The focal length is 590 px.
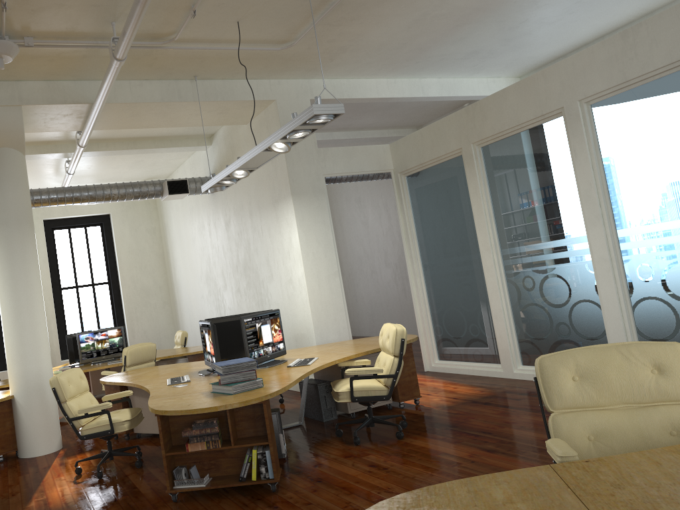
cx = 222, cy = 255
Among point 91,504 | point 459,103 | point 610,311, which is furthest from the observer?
point 459,103

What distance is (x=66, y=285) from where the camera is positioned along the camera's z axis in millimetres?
21297

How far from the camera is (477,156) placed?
7.34 meters

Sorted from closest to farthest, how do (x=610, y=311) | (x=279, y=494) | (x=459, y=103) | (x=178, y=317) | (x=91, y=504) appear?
(x=279, y=494) < (x=91, y=504) < (x=610, y=311) < (x=459, y=103) < (x=178, y=317)

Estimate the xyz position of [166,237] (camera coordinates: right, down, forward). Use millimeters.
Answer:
(-1352, -425, 14219)

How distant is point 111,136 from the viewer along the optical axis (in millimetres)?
9800

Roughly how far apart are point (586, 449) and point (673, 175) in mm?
4034

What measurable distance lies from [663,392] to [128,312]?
12.3 m

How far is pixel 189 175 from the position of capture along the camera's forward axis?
1210cm

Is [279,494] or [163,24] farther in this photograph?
[163,24]

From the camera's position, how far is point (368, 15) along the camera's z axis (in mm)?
6733

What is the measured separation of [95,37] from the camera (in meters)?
6.26

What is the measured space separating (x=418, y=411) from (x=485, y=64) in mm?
5719

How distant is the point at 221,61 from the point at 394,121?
214 inches

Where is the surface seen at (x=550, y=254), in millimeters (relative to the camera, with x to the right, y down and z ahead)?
(3677, -11, 6605)

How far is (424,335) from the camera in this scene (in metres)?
8.60

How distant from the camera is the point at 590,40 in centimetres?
869

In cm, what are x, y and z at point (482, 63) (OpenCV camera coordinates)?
(396, -292, 897)

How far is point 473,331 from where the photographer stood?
7.82 meters

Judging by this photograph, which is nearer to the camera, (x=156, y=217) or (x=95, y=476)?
(x=95, y=476)

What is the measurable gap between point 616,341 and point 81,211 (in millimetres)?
11081

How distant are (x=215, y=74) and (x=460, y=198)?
362cm

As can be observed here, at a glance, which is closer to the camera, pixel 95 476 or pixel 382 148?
pixel 95 476
